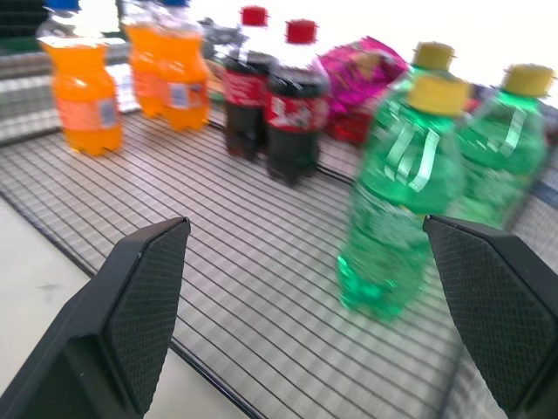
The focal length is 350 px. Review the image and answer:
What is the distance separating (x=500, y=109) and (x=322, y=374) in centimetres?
23.1

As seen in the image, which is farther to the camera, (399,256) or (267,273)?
(267,273)

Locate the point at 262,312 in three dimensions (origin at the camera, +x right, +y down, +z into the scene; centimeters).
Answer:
(-0.9, 7.6, 24.9)

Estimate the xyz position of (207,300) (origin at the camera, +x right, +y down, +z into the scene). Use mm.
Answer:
(-50, 68, 251)

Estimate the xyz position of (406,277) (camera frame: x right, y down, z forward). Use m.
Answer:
(0.091, 0.048, 0.238)

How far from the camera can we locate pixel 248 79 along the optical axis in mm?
355

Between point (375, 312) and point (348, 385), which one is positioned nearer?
point (348, 385)

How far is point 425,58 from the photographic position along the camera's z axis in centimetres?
25.5

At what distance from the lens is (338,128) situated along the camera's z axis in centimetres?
49.8

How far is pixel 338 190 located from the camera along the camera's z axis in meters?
0.392

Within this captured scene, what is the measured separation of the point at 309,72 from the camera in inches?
12.47

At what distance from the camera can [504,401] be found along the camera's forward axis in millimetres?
69

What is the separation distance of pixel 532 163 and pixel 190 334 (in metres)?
0.278

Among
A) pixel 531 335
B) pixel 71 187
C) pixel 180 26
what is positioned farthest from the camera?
pixel 180 26

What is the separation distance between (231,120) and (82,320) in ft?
1.150

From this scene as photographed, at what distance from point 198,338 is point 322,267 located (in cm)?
11.8

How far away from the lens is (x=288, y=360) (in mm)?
220

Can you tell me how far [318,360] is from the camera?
0.733 feet

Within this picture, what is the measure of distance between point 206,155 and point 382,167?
0.899 ft

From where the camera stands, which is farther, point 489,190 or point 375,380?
point 489,190

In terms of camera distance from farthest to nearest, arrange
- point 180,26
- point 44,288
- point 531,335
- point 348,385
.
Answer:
point 180,26 > point 44,288 > point 348,385 > point 531,335

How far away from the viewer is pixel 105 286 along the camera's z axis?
2.52 inches

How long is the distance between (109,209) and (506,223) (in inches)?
14.77
